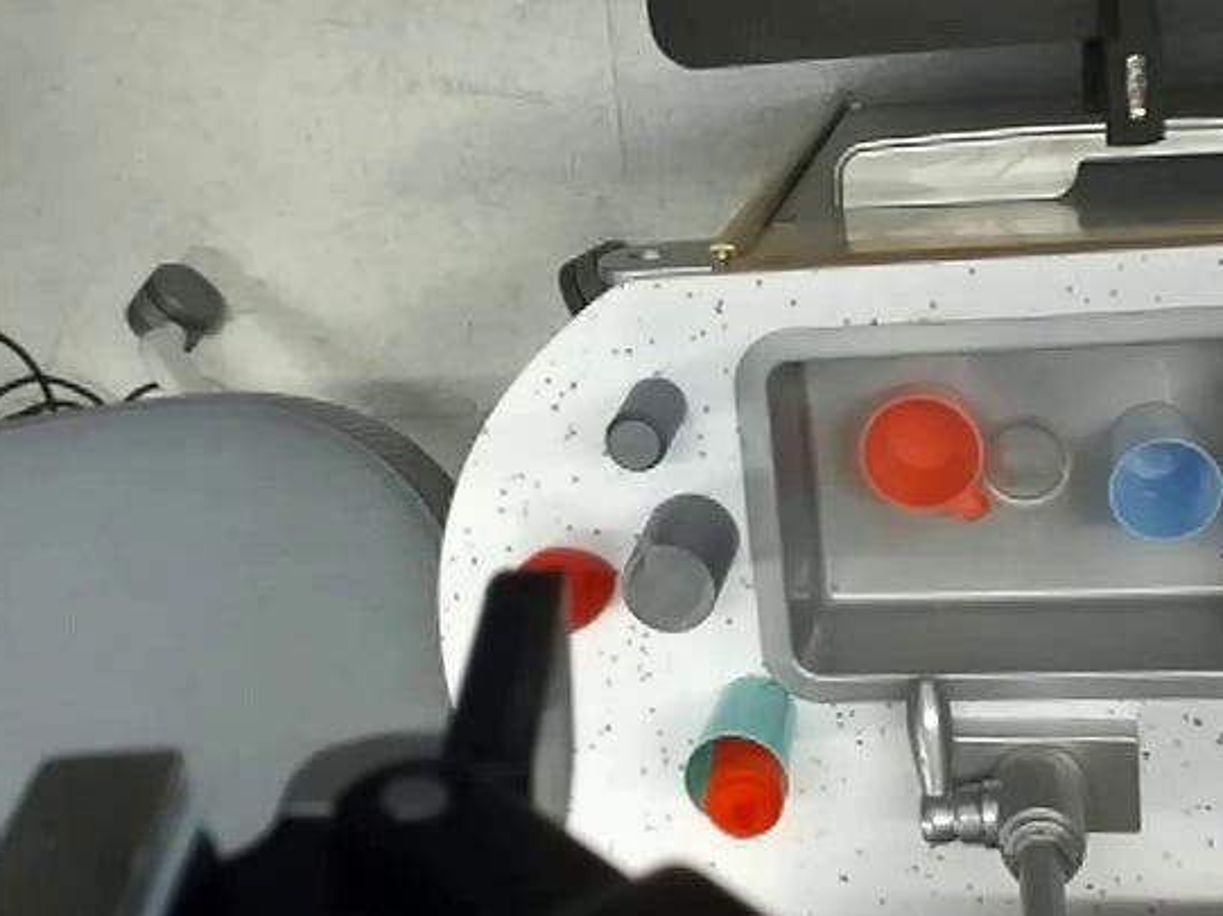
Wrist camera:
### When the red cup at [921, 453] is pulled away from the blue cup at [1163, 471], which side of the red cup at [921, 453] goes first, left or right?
Left.

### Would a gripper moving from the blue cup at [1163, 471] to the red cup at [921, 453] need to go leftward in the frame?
Yes.

